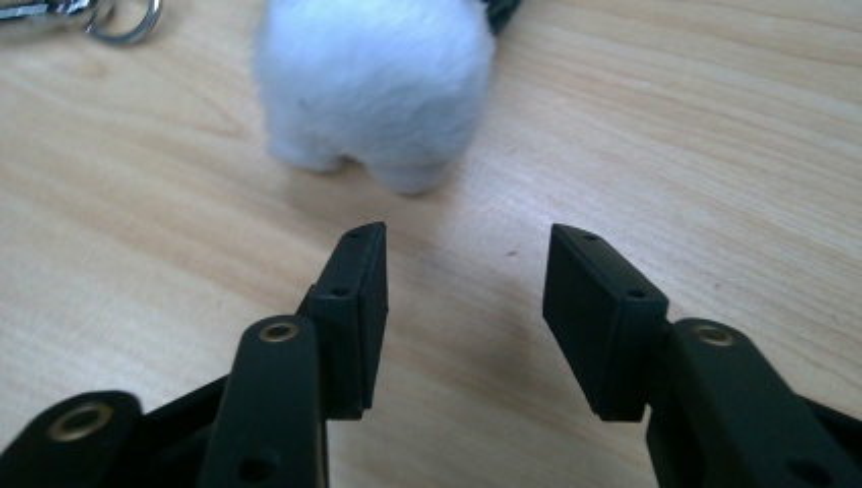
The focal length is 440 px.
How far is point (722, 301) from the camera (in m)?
0.120
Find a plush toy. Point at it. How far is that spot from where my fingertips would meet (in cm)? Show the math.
Where the fingertips would meet: at (465, 269), depth: about 11.2 cm
Plush toy: at (373, 66), depth: about 8.3 cm
Forward = object depth - fingertip depth = 8.3 - 11.2 = -2.9 cm
Right of the fingertips: about -2.0 cm
Down from the fingertips: about -4.0 cm
Straight-line distance = sqrt(forward^2 + right^2 + down^2) = sqrt((-2.9)^2 + (-2.0)^2 + (-4.0)^2) = 5.3 cm
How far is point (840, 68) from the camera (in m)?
0.141
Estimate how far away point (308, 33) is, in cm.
8.2
